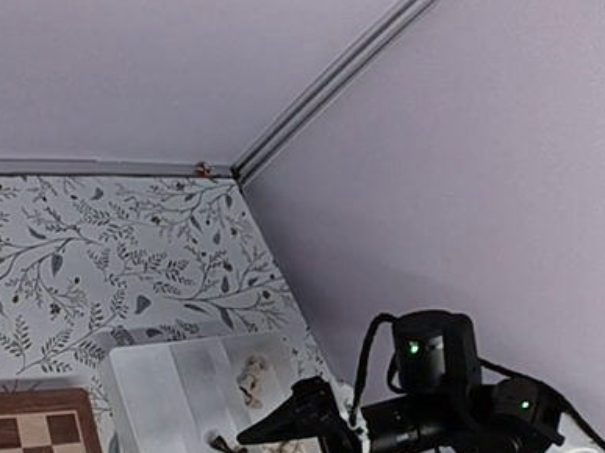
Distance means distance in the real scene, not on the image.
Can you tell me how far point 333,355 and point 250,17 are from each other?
53.8cm

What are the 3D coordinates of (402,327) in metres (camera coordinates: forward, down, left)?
(0.448, 0.086, -0.087)

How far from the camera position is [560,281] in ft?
2.101

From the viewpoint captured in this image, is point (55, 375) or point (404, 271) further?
point (404, 271)

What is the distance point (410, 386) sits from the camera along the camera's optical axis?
0.443 m

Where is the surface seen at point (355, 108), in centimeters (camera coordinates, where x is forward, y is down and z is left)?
(82.9, -18.7, -8.4)

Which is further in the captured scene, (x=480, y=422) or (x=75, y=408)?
(x=75, y=408)

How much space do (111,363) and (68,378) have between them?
53mm

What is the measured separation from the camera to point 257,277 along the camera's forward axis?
2.649 feet

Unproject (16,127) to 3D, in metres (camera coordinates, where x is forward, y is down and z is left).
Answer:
(0.586, -0.128, 0.350)

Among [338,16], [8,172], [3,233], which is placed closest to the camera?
[3,233]

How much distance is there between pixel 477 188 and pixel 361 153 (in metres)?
0.196

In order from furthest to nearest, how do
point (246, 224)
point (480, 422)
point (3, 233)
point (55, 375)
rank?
point (246, 224), point (3, 233), point (55, 375), point (480, 422)

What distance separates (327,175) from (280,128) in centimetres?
11.8

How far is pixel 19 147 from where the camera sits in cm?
62.1

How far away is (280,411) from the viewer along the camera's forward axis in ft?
1.483

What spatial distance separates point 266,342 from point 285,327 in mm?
70

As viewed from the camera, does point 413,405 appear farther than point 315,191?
No

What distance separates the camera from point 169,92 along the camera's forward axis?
2.266 ft

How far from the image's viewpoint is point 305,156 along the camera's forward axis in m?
0.891

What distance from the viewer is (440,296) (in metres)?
0.748

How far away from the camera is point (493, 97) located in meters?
0.693

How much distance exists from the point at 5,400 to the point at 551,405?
49.8 cm
